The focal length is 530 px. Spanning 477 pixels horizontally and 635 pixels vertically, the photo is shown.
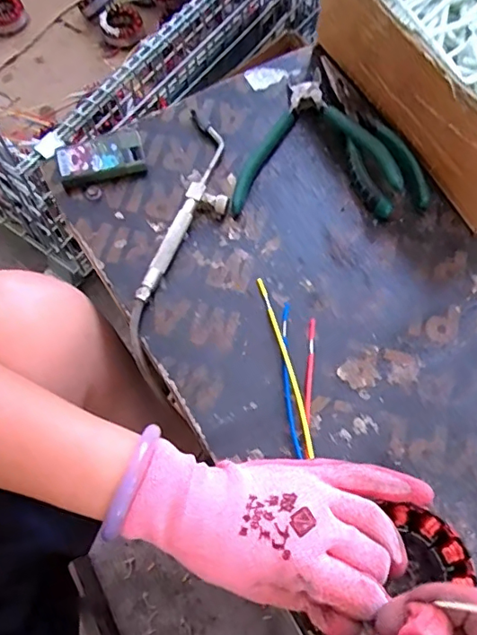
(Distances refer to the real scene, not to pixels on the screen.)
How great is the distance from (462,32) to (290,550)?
1.472 feet

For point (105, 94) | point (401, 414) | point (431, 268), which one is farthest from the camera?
point (105, 94)

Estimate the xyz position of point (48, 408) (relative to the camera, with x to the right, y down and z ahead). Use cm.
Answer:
(-10.6, 5.1, 28.9)

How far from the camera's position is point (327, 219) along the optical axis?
41.9cm

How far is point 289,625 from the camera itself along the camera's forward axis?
0.773 meters

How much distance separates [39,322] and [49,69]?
99.1 centimetres

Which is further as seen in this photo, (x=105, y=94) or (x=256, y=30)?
(x=256, y=30)

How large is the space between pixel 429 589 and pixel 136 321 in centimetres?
24.4

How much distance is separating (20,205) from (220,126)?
583 millimetres

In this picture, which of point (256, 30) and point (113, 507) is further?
point (256, 30)

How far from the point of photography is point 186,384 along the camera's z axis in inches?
14.05

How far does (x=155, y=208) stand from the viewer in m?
0.417

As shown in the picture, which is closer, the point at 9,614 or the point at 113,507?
the point at 113,507

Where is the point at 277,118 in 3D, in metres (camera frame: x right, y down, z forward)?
(0.032, -0.163, 0.451)

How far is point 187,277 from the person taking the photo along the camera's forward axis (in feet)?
1.289

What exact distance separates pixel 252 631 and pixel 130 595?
200mm

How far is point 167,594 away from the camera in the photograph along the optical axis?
812mm

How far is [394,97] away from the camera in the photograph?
0.428 metres

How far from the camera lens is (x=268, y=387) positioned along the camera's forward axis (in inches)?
14.27

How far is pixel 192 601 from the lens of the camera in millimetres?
810

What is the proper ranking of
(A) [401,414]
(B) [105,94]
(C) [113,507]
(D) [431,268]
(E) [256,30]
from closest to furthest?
(C) [113,507] < (A) [401,414] < (D) [431,268] < (B) [105,94] < (E) [256,30]

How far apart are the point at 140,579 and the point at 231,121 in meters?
0.716

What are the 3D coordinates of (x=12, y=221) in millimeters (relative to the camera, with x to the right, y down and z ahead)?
(-426, -179, 1003)
